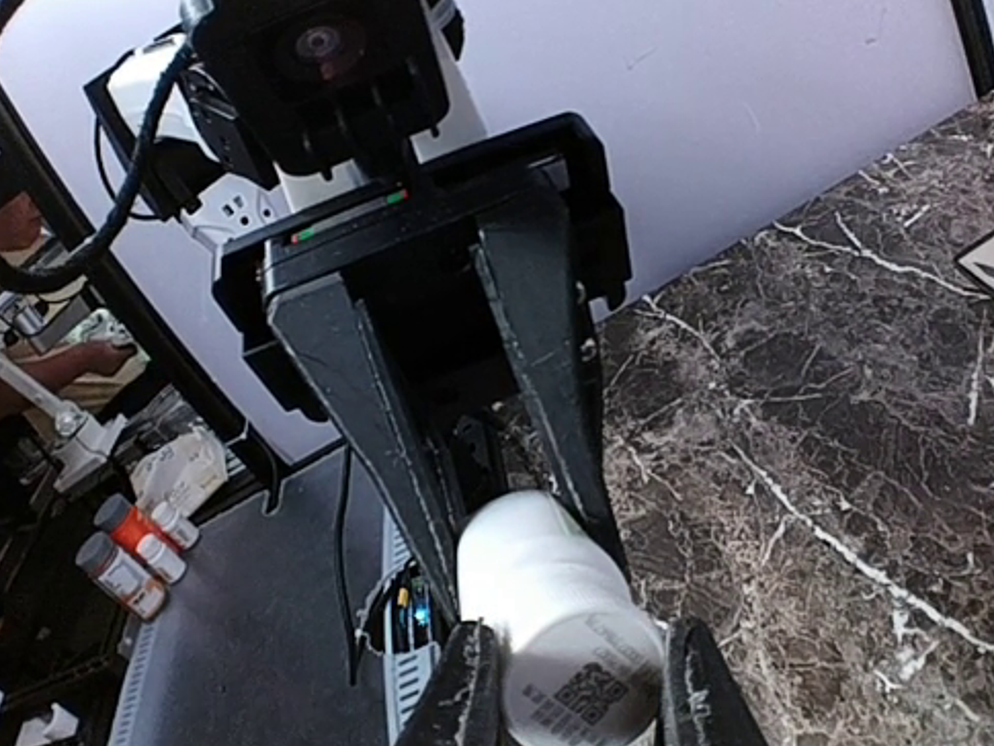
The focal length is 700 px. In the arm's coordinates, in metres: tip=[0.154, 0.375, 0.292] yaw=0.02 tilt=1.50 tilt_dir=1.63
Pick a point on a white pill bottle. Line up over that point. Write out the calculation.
White pill bottle: pixel (581, 646)
Where the gripper would land: (580, 651)
Gap right in the image ≈ 0.004 m
Gap up in the image ≈ -0.004 m
Image right, in the arm's axes = (cos(yaw), sin(yaw)) = (cos(0.02), sin(0.02)) = (1.000, 0.020)
Image up, in the arm's axes = (-sin(yaw), cos(yaw)) = (-0.020, 1.000)
Move = gap right × image right + gap up × image up = 0.004 × (1.000, 0.020) + (-0.004) × (-0.020, 1.000) = (0.004, -0.004) m
Target = tip + move = (0.154, 0.375) + (0.004, -0.004) = (0.158, 0.371) m
Distance to move = √(0.004² + (-0.004)²) = 0.006 m
Already lined up (within 0.02 m)? 0.006 < 0.02, so yes
